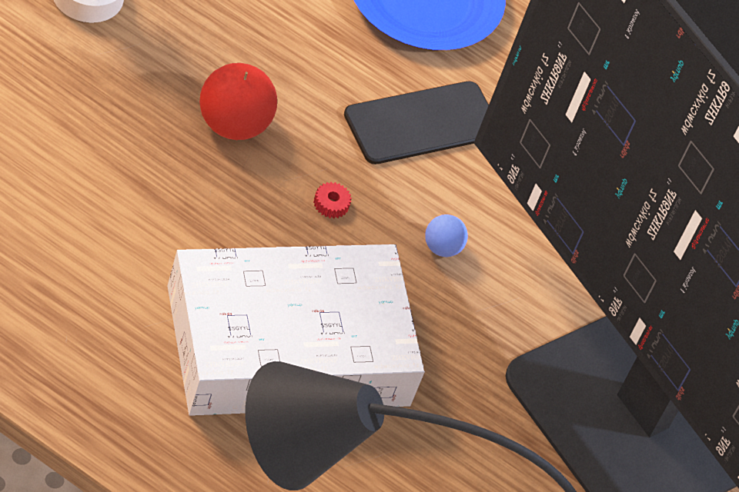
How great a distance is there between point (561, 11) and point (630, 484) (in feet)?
1.535

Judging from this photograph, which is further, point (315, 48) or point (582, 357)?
point (315, 48)

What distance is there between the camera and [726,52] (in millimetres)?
3406

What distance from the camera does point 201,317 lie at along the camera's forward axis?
2605mm

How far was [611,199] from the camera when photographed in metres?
2.588

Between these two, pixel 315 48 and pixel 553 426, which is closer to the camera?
pixel 553 426

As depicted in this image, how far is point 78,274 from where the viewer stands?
2681 millimetres

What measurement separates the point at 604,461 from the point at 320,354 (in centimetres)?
30.0

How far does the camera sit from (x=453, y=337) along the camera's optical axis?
273.2cm

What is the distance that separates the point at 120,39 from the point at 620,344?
0.607 m

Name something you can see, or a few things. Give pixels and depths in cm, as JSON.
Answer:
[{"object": "gear", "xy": [330, 205], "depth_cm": 277.9}, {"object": "ball", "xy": [446, 235], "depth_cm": 275.5}]

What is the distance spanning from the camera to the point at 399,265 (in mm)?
2690

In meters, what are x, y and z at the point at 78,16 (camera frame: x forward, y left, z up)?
(2.857, 0.302, 0.238)

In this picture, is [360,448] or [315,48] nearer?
[360,448]

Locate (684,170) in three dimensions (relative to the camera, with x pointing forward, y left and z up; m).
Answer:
(2.473, -0.283, 0.068)

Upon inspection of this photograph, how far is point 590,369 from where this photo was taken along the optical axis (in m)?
2.732

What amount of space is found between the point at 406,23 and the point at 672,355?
0.554 metres

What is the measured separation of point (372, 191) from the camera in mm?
2817
